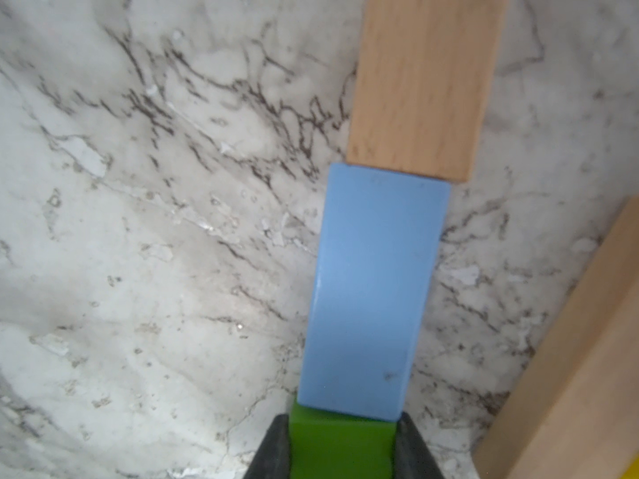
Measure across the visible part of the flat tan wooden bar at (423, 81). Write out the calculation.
Physical size ~ 2.9 cm
Edges: (357, 71), (489, 92)
Size in the image = sqrt((489 - 357)**2 + (92 - 71)**2) = 134 px
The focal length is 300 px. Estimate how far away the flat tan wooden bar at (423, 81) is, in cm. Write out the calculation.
Distance from the camera = focal length * physical size / size in the image = 300 * 2.9 / 134 = 6.5 cm
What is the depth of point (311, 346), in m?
0.078
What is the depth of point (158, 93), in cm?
8.1
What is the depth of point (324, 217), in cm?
7.2
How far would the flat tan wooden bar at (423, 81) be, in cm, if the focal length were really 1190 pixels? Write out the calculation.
Distance from the camera = focal length * physical size / size in the image = 1190 * 2.9 / 134 = 25.8 cm
